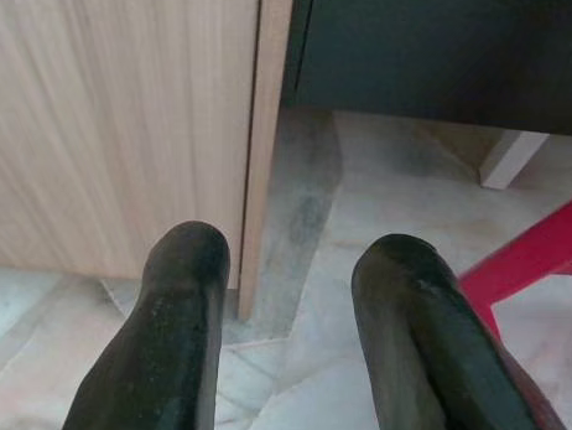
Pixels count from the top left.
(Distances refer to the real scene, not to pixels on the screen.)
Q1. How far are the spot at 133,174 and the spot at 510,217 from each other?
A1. 63.0 centimeters

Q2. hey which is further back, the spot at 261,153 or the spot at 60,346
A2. The spot at 60,346

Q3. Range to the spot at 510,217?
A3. 80.7 centimeters

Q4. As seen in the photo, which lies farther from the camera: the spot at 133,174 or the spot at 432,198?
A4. The spot at 432,198

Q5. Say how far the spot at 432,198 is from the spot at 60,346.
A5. 57.5 centimeters

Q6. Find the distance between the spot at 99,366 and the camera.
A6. 6.3 centimeters

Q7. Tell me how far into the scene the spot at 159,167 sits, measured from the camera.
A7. 37.6 centimeters

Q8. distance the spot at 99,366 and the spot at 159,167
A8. 32.6 centimeters

